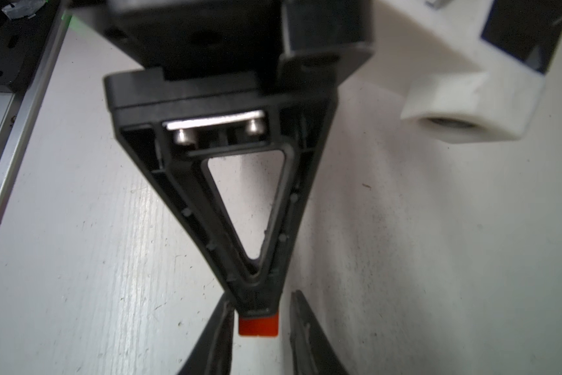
Input: Which horizontal and vertical shift centers the end effector on the orange usb drive cover at 256,326 in centimetres?
Output: left: 0.3, down: 0.1
